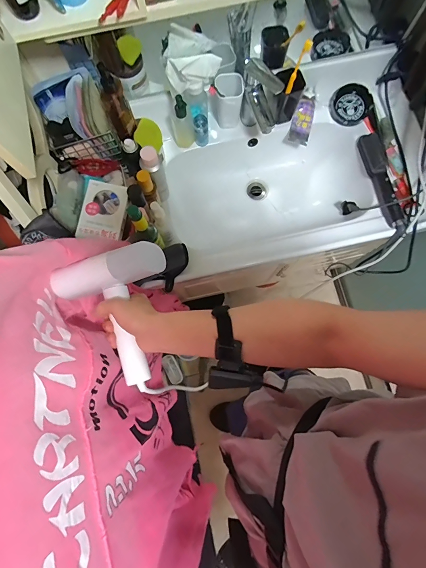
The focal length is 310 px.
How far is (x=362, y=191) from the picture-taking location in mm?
853

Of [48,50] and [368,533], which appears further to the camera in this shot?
[48,50]

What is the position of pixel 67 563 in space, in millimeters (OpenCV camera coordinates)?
(-151, 290, 317)

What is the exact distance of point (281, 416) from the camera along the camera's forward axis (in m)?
0.448

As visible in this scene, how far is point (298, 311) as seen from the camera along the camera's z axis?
37.3 cm

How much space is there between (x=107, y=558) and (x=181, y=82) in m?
0.859

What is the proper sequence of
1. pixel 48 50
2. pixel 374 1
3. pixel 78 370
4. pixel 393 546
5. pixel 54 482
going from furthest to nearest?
1. pixel 374 1
2. pixel 48 50
3. pixel 78 370
4. pixel 54 482
5. pixel 393 546

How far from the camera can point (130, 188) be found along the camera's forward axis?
24.85 inches

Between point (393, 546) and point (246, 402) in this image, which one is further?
point (246, 402)

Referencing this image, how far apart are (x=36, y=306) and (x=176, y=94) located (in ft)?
1.908

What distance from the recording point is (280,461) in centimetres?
41.0

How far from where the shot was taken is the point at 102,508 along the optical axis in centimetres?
40.8

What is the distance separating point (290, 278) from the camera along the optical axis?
1560 mm

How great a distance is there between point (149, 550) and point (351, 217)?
854mm

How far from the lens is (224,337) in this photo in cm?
40.6

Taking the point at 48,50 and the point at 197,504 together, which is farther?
the point at 197,504

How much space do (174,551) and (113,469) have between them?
239 mm

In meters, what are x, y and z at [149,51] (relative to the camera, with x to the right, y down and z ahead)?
(-0.185, -0.670, 0.884)

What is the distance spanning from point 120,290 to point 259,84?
1.917ft

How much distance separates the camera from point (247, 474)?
0.449m

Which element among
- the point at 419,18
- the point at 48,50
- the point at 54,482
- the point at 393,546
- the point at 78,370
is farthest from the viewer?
the point at 419,18

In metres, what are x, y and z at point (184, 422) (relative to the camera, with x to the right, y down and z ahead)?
(-0.134, 0.655, 1.449)

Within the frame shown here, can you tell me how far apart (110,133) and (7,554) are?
0.683 m
